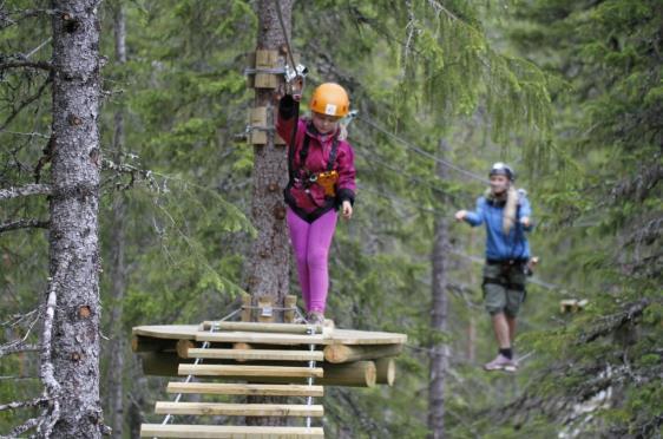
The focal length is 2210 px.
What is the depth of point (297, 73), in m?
16.828
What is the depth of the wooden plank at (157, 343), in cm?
1668.7
